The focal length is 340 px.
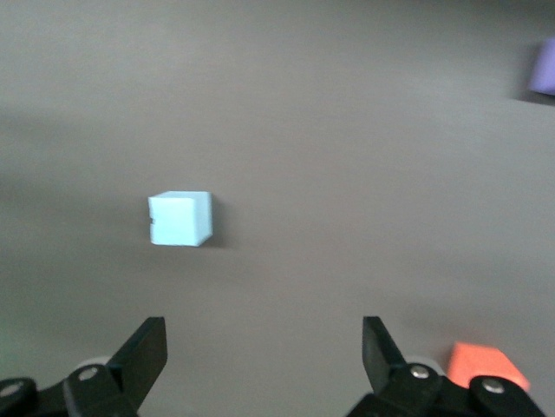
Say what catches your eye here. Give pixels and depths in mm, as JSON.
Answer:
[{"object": "orange block", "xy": [487, 366], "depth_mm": 453}]

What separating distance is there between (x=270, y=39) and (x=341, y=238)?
0.280 metres

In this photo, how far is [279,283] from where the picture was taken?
496 mm

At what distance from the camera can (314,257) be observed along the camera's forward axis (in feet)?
1.584

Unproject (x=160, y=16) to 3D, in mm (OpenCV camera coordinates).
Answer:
(-154, -250, 430)

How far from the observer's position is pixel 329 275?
0.487m

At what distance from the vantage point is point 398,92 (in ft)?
1.400

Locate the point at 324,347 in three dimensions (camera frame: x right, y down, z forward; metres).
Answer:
(0.069, 0.211, 0.512)

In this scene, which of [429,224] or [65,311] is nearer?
[429,224]

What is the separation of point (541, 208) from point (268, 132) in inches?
14.87

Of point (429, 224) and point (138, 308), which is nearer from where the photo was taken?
point (429, 224)

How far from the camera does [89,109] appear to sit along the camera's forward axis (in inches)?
18.26

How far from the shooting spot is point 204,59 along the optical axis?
0.437m

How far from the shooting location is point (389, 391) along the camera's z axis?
3.83 inches

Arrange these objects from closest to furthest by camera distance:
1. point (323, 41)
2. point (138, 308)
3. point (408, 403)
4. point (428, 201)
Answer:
point (408, 403), point (323, 41), point (428, 201), point (138, 308)

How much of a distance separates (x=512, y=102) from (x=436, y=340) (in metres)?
0.343

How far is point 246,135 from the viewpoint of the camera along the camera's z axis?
17.87 inches

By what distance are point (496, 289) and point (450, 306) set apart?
0.066 metres
